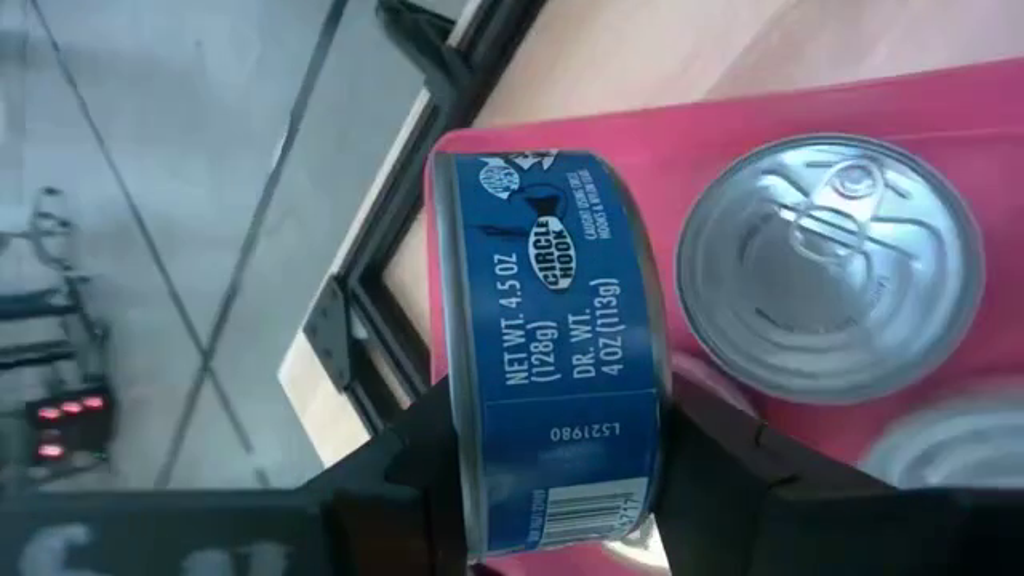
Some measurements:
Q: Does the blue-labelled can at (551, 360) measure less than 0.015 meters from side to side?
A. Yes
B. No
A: B. No
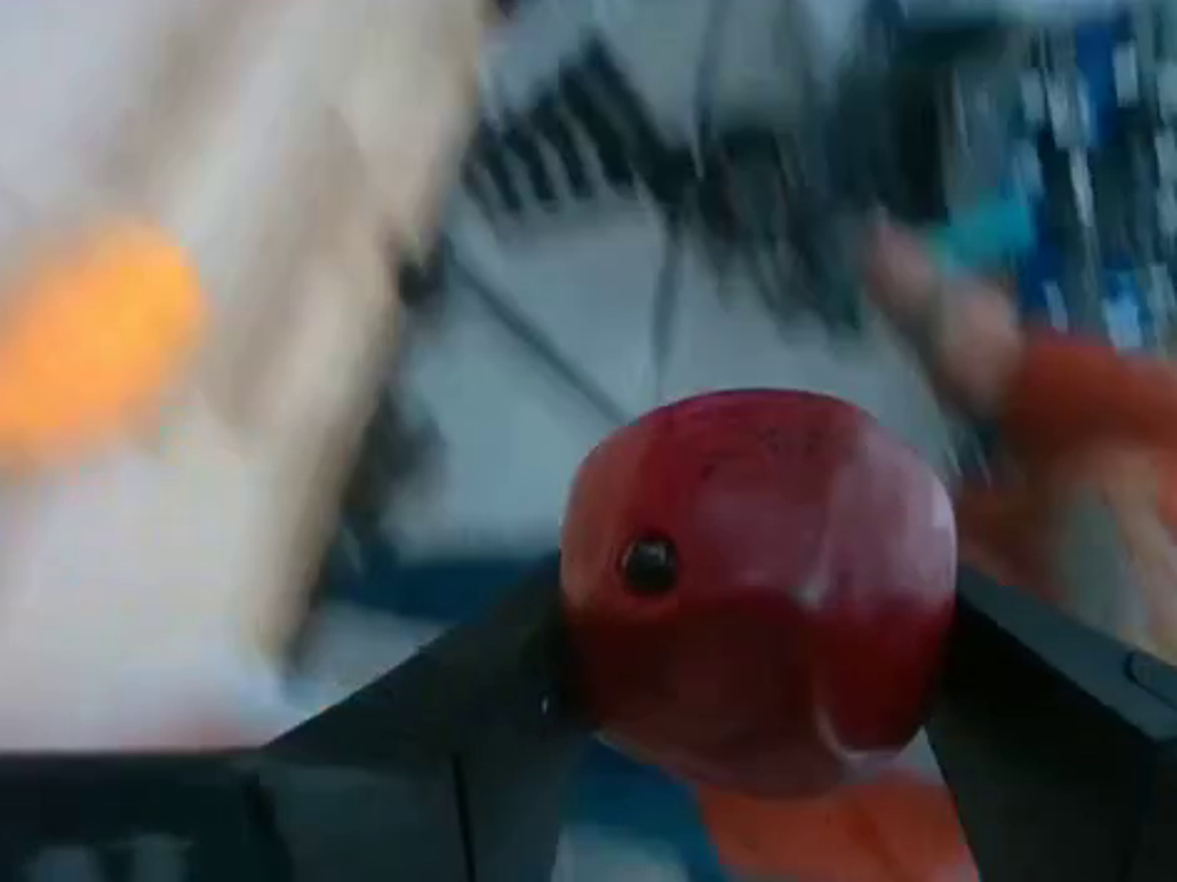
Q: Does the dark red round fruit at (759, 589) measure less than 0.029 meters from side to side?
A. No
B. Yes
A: A. No
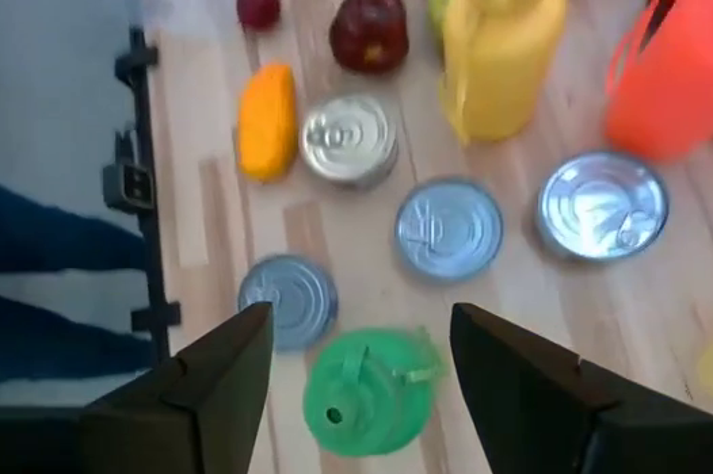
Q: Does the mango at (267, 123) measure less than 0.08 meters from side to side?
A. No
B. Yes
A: B. Yes
